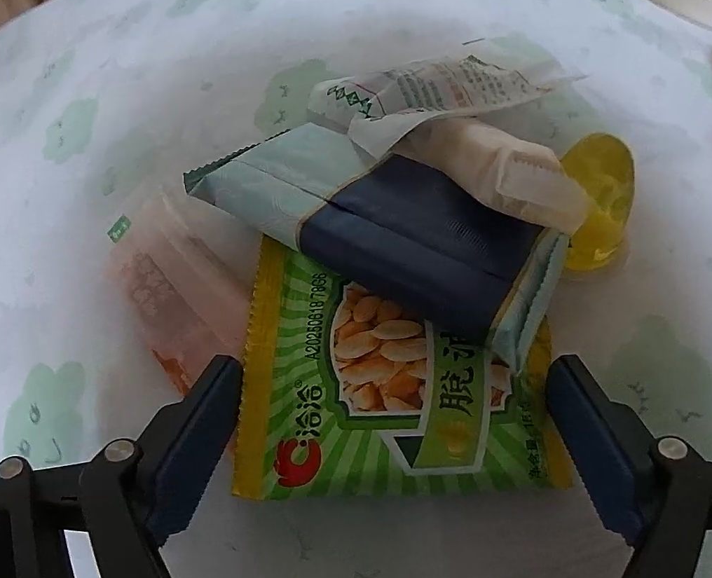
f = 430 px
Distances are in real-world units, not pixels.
direct distance point (208, 94)–point (164, 438): 0.19 m
green foil seed packet pixel: (392, 398)
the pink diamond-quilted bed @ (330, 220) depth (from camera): not in view
spatial distance the navy-and-teal pouch @ (399, 244) to point (654, 301): 0.09 m
sensor-to-point (252, 453) distance: 0.11 m
